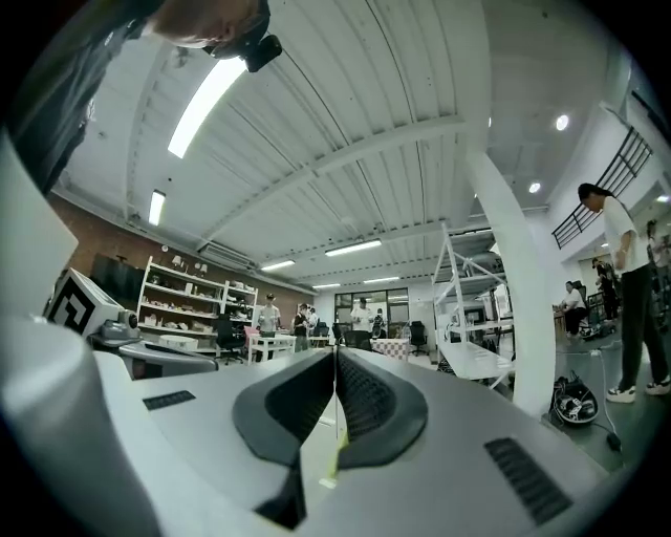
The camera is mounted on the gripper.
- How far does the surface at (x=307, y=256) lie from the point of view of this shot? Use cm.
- 394.4 cm
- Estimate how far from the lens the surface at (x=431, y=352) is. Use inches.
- 159.3 in
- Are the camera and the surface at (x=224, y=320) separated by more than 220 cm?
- yes
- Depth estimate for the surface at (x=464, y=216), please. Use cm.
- 212.2 cm
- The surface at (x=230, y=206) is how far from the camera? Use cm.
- 233.8 cm
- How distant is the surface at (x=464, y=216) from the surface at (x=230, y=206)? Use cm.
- 395.9 cm
